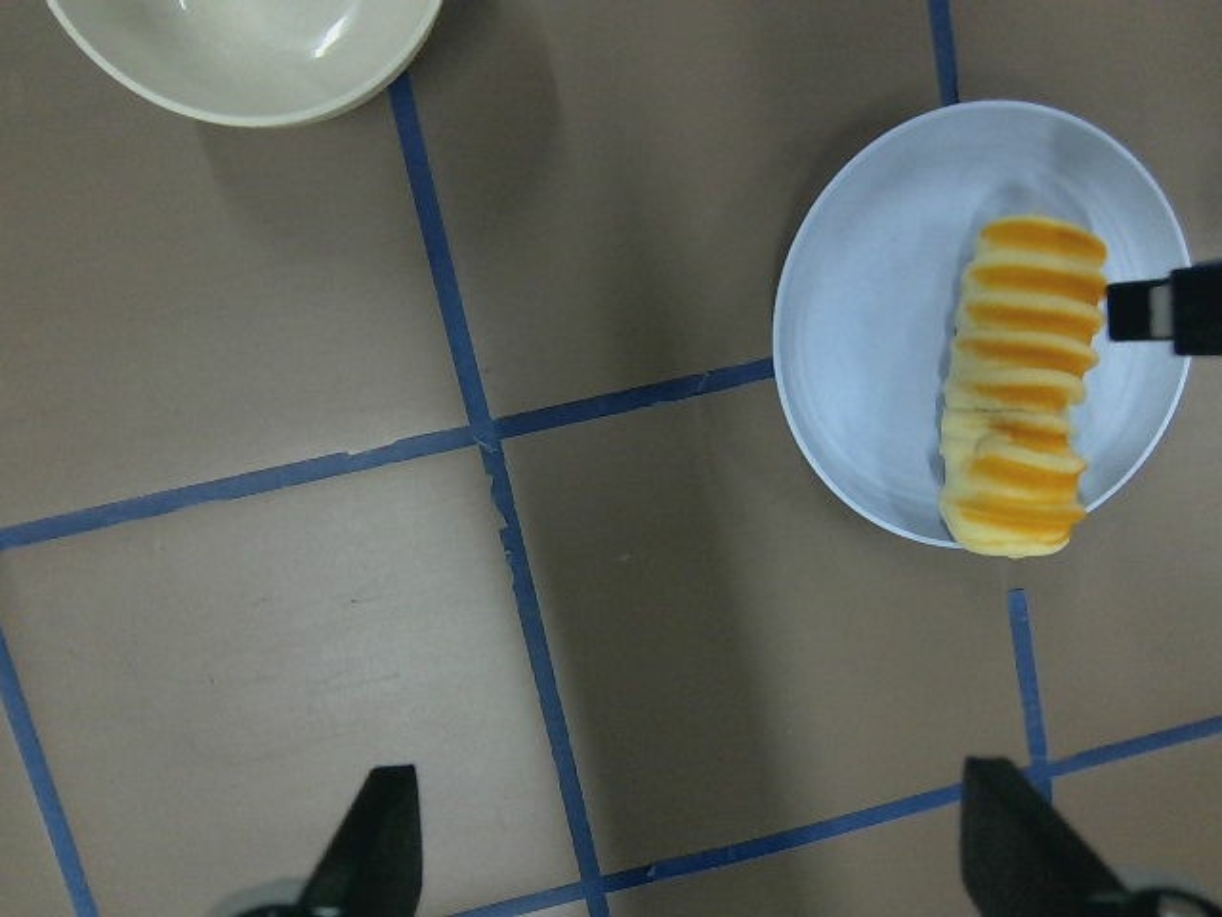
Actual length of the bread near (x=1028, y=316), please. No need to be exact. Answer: It's about 15 cm long.
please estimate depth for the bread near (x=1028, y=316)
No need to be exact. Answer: Close to 38 cm.
